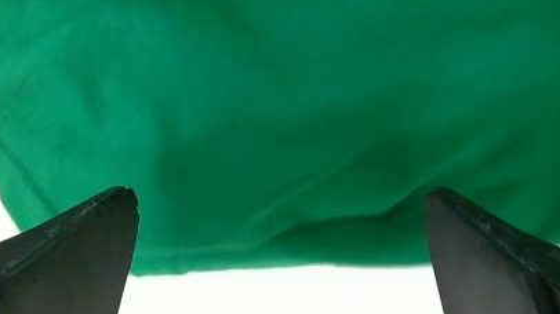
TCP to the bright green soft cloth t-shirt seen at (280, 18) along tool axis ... 1.8 in
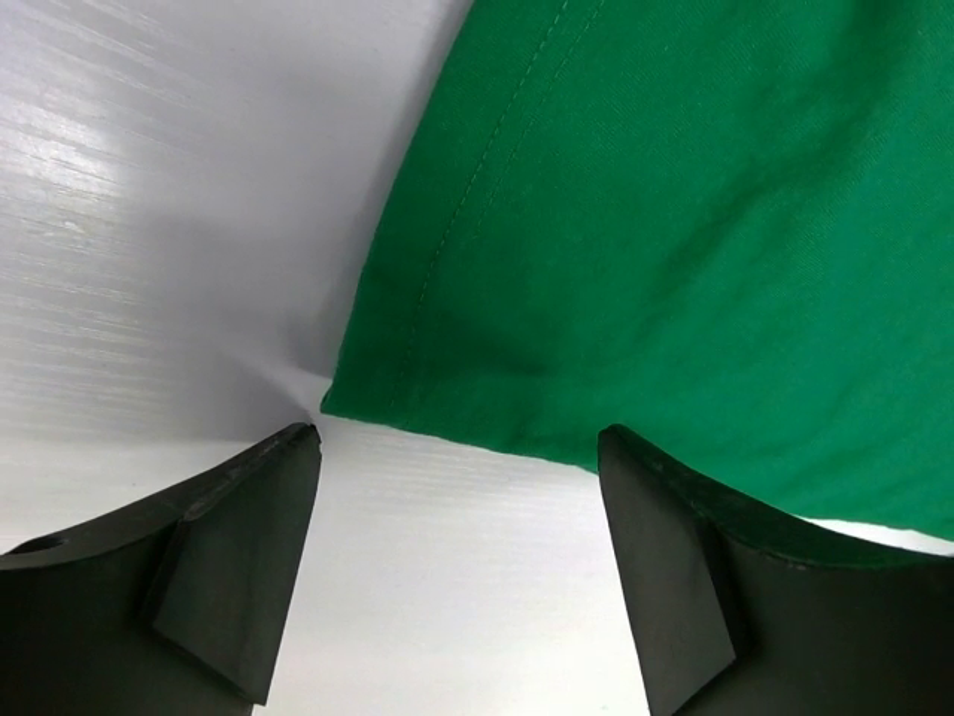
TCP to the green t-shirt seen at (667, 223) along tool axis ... 1.2 in
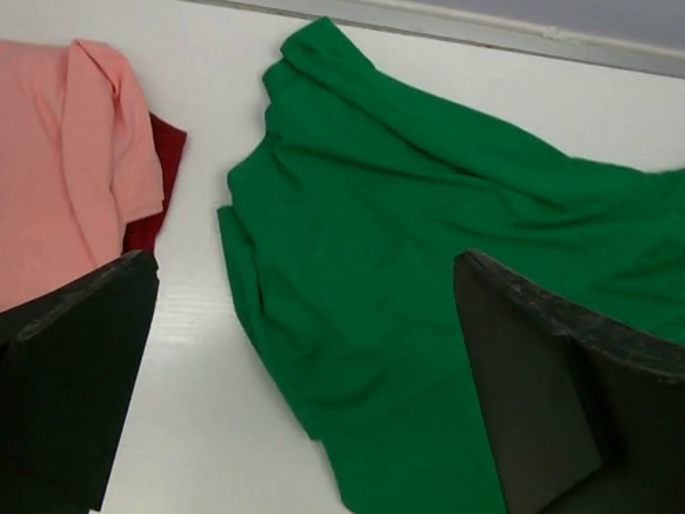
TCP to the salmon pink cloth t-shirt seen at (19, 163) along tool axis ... 7.2 in
